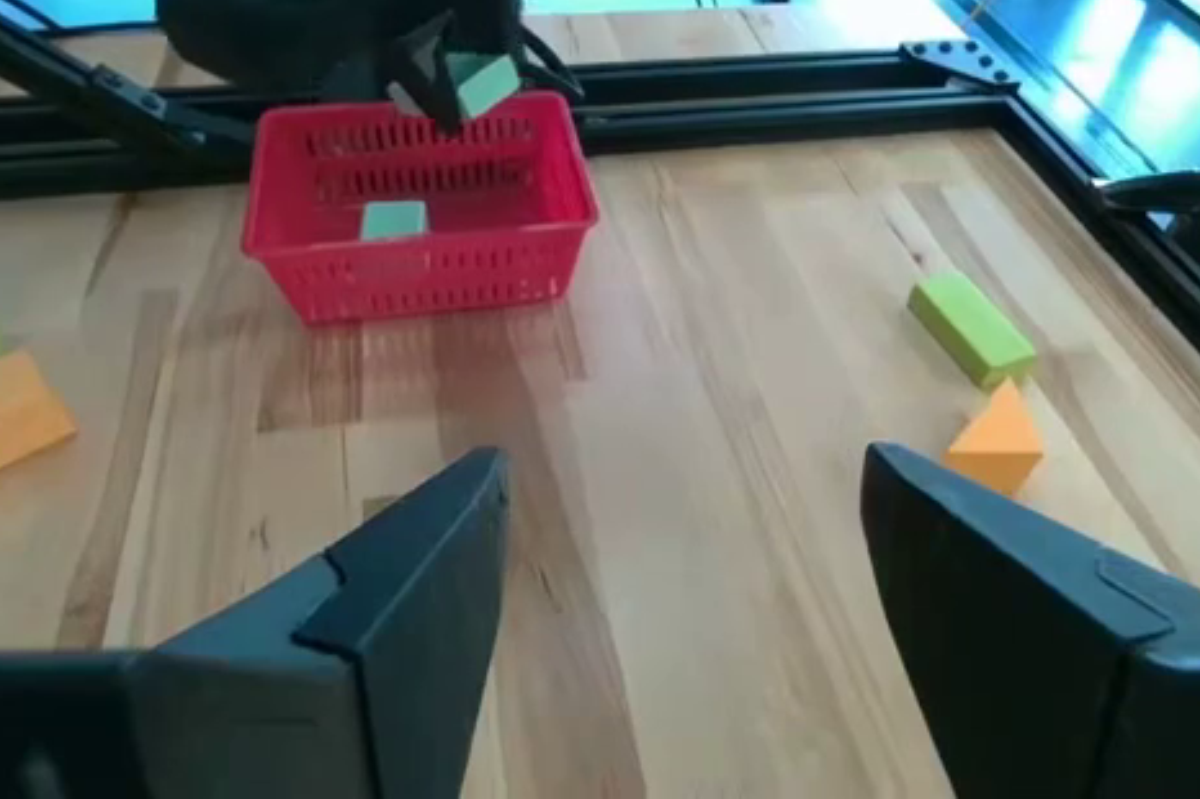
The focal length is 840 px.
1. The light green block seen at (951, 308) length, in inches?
2.6 inches, roughly.
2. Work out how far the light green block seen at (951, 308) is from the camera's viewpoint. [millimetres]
It's roughly 418 millimetres from the lens.
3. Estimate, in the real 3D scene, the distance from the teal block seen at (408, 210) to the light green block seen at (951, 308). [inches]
Straight line: 10.8 inches.
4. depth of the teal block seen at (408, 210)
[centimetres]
Looks like 41.4 centimetres.
